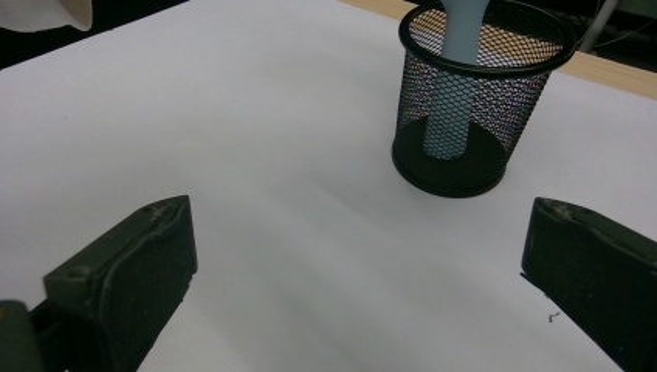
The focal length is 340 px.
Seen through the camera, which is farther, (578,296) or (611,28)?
(611,28)

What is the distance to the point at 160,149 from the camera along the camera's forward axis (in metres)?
0.278

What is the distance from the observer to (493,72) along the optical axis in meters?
0.155

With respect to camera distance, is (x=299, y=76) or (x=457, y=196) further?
(x=299, y=76)

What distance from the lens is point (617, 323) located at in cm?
6.3

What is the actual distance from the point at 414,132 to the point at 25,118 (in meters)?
0.357

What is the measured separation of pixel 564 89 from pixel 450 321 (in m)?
0.251

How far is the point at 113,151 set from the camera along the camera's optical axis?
280mm

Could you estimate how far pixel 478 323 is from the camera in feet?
0.577

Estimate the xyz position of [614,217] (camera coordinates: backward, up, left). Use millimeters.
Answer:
(-213, -21, -182)

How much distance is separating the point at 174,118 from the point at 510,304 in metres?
0.295

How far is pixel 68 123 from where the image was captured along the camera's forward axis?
12.13 inches

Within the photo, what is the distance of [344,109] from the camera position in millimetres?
299

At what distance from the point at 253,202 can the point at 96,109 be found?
0.207m

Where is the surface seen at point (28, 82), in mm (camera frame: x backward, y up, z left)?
(-356, 109, 319)

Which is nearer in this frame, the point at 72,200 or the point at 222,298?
the point at 222,298

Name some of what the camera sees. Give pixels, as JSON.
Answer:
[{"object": "mesh cup", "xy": [474, 117]}]

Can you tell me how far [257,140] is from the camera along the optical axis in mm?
279
